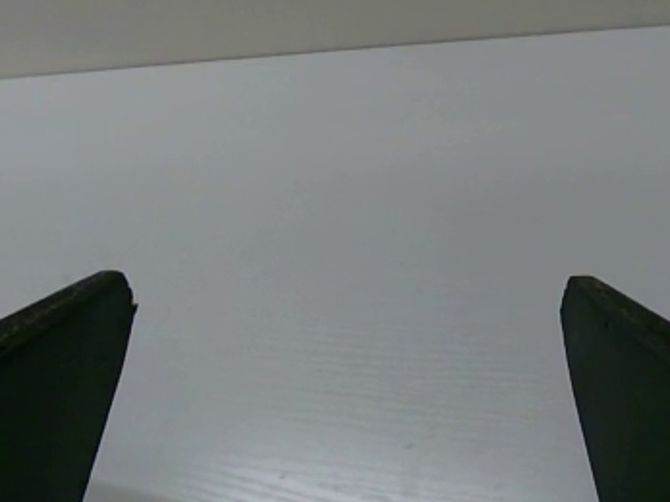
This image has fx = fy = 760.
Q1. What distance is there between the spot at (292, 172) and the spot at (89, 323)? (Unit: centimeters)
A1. 35.0 centimeters.

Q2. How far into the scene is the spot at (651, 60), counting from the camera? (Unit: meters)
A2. 0.399 meters.

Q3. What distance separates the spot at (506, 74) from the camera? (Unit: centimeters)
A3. 43.4 centimeters.

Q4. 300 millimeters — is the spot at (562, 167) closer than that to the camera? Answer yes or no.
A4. No.

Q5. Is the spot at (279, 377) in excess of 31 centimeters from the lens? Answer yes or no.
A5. Yes.

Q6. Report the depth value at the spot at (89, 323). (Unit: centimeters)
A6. 13.4 centimeters.

